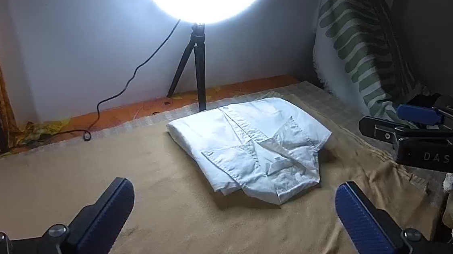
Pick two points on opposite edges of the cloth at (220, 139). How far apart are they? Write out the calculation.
Physical size ≈ 28.7 cm
Edge pixels: (168, 129), (317, 158)
Apparent size = √((317 − 168)² + (158 − 129)²) = 152 px
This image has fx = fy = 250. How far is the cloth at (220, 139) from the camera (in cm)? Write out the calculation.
Depth = focal length × physical size / apparent size = 250 × 28.7 / 152 = 47.2 cm
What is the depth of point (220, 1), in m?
0.47
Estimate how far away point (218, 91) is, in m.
0.66
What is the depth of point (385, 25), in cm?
85.7
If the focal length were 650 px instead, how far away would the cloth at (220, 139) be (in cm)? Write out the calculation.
Depth = focal length × physical size / apparent size = 650 × 28.7 / 152 = 122.7 cm
